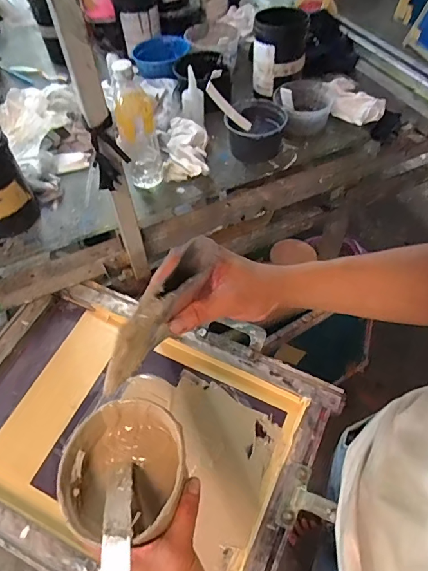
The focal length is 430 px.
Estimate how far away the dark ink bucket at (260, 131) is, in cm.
81.5
